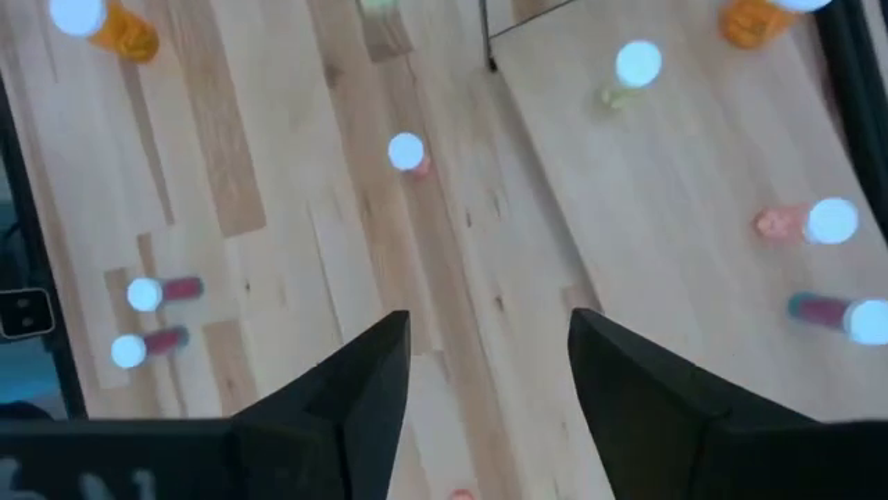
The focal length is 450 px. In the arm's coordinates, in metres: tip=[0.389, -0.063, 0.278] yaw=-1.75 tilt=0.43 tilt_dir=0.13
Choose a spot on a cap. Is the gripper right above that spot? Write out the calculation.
Cap: at (830, 228)
Going straight down, the gripper lands at: (506, 289)
Error right in the picture ≈ 0.191 m
Error up in the picture ≈ 0.041 m
Picture right, in the arm's axes = (cos(yaw), sin(yaw)) = (cos(-1.75), sin(-1.75)) = (-0.178, -0.984)
Picture up, in the arm's axes = (-sin(yaw), cos(yaw)) = (0.984, -0.178)
Move = error right * picture right + error up * picture up = 0.191 * (-0.178, -0.984) + 0.041 * (0.984, -0.178) = (0.006, -0.195) m
New position = tip + move = (0.389, -0.063) + (0.006, -0.195) = (0.395, -0.258) m
Length of the move = sqrt(0.006^2 + (-0.195)^2) = 0.195 m
Lined up (within 0.02 m)? 0.195 >= 0.02, so no
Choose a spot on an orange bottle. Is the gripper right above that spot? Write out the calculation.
Orange bottle: at (88, 27)
Going straight down, the gripper lands at: (506, 289)
Error right in the picture ≈ -0.332 m
Error up in the picture ≈ 0.211 m
Picture right, in the arm's axes = (cos(yaw), sin(yaw)) = (cos(-1.75), sin(-1.75)) = (-0.178, -0.984)
Picture up, in the arm's axes = (-sin(yaw), cos(yaw)) = (0.984, -0.178)
Move = error right * picture right + error up * picture up = -0.332 * (-0.178, -0.984) + 0.211 * (0.984, -0.178) = (0.267, 0.289) m
New position = tip + move = (0.389, -0.063) + (0.267, 0.289) = (0.656, 0.226) m
Length of the move = sqrt(0.267^2 + 0.289^2) = 0.393 m
Lined up (within 0.02 m)? 0.393 >= 0.02, so no
